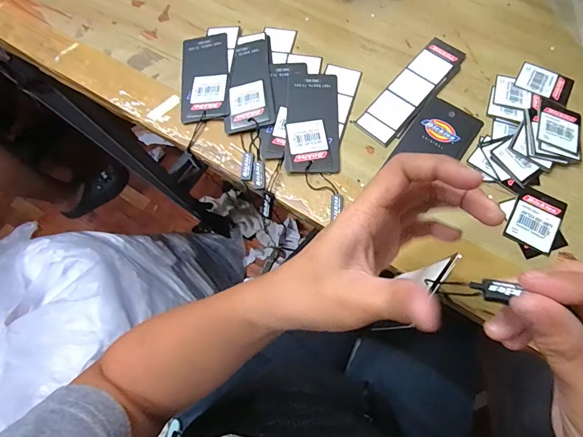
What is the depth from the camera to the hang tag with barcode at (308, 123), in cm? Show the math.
Opposite edges: (312, 74), (310, 173)
Real span parallel to the image plane ≈ 9.5 cm
Span in pixels = √((312 − 310)² + (173 − 74)²) = 99 px
Focal length ≈ 360 px
Depth = focal length × real span ÷ span in pixels = 360 × 9.5 ÷ 99 = 34.5 cm
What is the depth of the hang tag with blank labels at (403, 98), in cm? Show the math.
Opposite edges: (452, 46), (369, 136)
Real span parallel to the image plane ≈ 12.0 cm
Span in pixels = √((452 − 369)² + (136 − 46)²) = 122 px
Depth = focal length × real span ÷ span in pixels = 360 × 12.0 ÷ 122 = 35.4 cm
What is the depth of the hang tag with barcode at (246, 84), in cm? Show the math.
Opposite edges: (245, 43), (250, 130)
Real span parallel to the image plane ≈ 8.8 cm
Span in pixels = √((250 − 245)² + (130 − 43)²) = 87 px
Depth = focal length × real span ÷ span in pixels = 360 × 8.8 ÷ 87 = 36.4 cm
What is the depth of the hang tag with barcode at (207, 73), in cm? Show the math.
Opposite edges: (204, 35), (204, 120)
Real span parallel to the image plane ≈ 8.7 cm
Span in pixels = 120 − 35 = 85 px
Depth = focal length × real span ÷ span in pixels = 360 × 8.7 ÷ 85 = 36.8 cm
